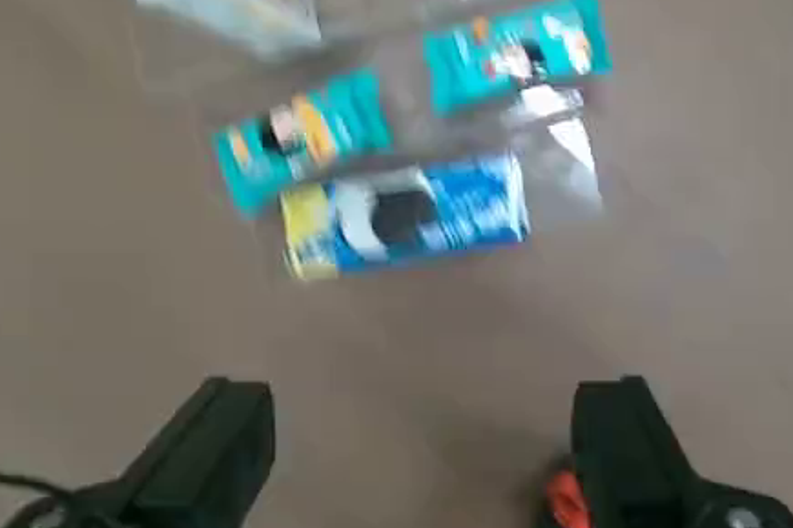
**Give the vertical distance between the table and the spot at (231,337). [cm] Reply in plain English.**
The spot at (231,337) is 0.0 centimetres above the table.

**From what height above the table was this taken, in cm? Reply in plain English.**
The camera is 59.7 centimetres above the table.

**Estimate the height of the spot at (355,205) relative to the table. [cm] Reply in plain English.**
Measured up from the table, the spot at (355,205) is at 8.5 centimetres.

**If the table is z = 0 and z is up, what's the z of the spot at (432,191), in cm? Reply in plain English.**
Relative to the table, the height of the spot at (432,191) is 8.5 centimetres.

